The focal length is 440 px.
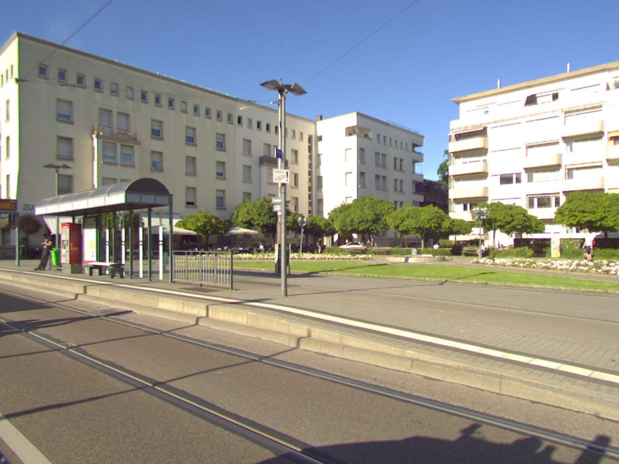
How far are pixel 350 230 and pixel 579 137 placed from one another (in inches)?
1005

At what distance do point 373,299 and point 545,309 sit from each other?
3.52 metres

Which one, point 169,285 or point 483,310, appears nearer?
point 483,310

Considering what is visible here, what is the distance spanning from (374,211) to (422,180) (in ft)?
106

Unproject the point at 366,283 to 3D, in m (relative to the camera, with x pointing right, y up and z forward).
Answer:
(1.97, -1.72, 14.93)

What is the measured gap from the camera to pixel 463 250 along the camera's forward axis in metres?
43.4

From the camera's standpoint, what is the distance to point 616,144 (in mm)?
42065

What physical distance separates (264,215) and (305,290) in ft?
116

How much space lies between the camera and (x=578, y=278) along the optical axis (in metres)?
14.7

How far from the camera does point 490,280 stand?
14929 mm

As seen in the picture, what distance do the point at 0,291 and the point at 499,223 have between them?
31238 millimetres

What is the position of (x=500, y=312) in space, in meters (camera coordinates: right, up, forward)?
(3.67, -1.49, 8.17)

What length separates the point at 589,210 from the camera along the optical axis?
2782 cm

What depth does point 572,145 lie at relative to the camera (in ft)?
144

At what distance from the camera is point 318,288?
12354 mm

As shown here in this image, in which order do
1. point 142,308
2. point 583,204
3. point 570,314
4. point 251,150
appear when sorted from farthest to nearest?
1. point 251,150
2. point 583,204
3. point 142,308
4. point 570,314

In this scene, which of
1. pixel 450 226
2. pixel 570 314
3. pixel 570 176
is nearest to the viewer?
pixel 570 314

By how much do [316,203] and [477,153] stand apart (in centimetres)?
2340

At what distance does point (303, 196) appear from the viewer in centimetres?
6198

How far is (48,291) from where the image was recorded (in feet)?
43.5

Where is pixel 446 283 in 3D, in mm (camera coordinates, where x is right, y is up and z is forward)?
(4748, -1722, 14859)

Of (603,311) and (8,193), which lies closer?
(603,311)

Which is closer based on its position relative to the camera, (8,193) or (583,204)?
(583,204)
